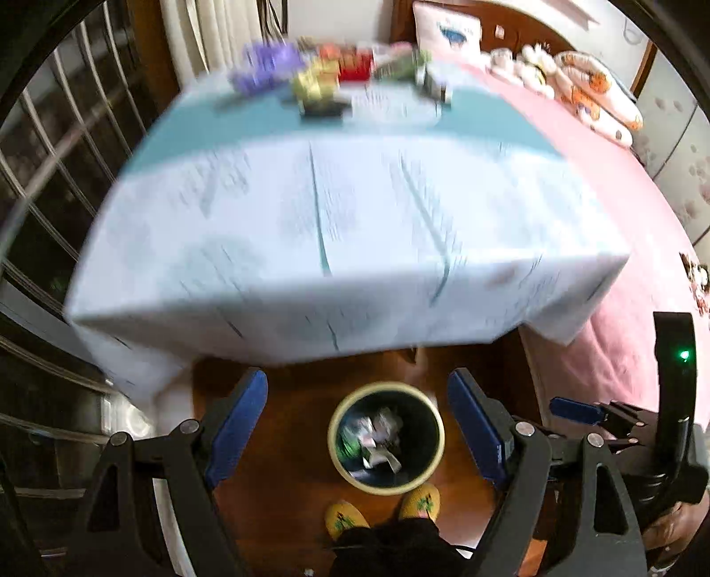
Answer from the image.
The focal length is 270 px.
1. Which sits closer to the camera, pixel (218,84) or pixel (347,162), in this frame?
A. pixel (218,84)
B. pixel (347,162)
B
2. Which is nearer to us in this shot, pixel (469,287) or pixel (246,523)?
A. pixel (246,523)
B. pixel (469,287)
B
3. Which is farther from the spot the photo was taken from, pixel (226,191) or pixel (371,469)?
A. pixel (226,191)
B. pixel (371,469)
B
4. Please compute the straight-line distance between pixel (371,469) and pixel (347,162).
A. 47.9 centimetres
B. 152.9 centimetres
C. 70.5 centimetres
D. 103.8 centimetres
C
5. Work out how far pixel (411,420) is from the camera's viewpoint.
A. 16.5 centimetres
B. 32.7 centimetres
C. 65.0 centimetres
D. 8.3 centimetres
C
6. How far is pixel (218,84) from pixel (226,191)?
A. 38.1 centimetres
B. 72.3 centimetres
A
